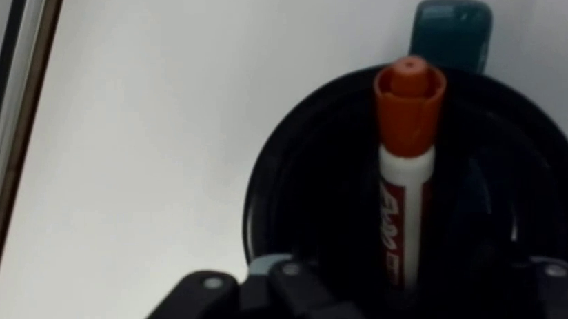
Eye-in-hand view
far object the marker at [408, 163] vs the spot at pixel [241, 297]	The marker at [408, 163]
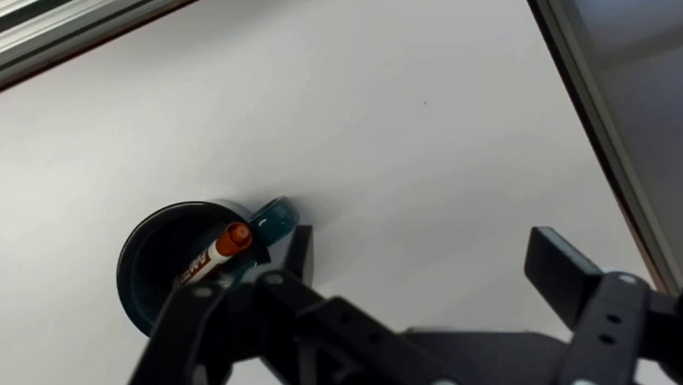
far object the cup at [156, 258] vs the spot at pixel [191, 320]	The cup at [156, 258]
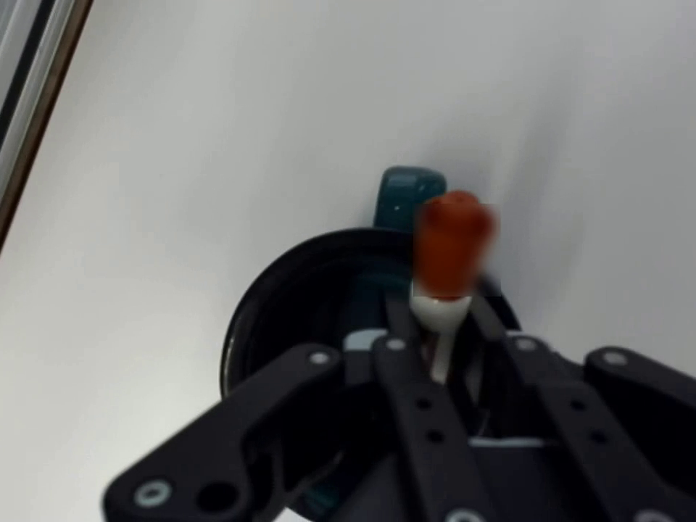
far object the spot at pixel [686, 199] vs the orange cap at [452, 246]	The spot at pixel [686, 199]
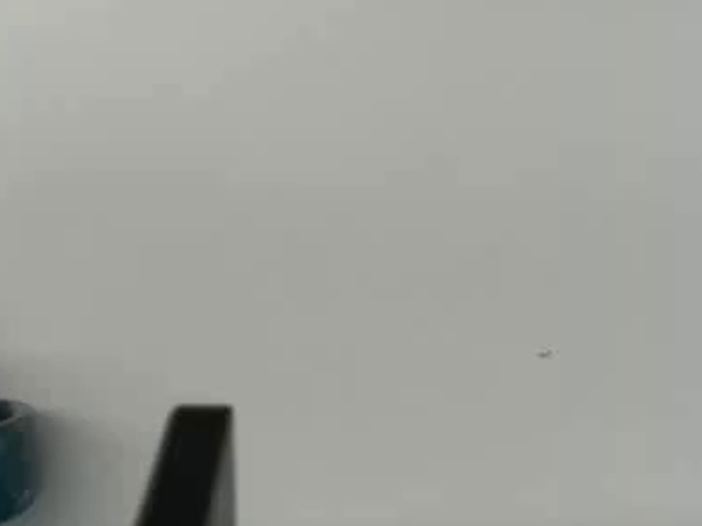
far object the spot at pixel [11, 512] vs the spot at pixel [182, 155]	The spot at pixel [182, 155]
